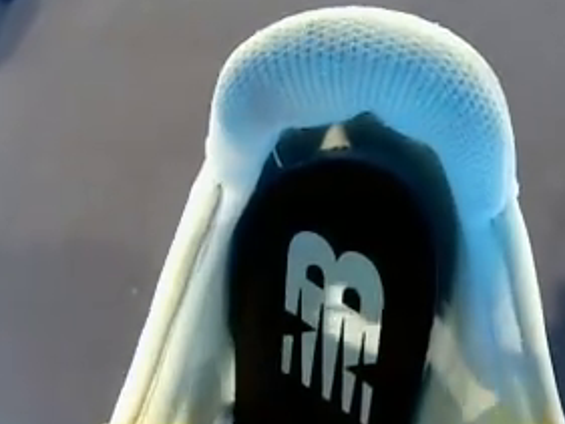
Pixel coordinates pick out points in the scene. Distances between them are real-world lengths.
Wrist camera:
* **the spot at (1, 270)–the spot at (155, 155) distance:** 104 millimetres
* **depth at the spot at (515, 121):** 167 millimetres
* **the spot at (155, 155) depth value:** 183 millimetres
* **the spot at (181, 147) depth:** 182 millimetres
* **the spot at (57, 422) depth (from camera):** 167 millimetres
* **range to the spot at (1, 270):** 185 millimetres
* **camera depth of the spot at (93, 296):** 175 millimetres
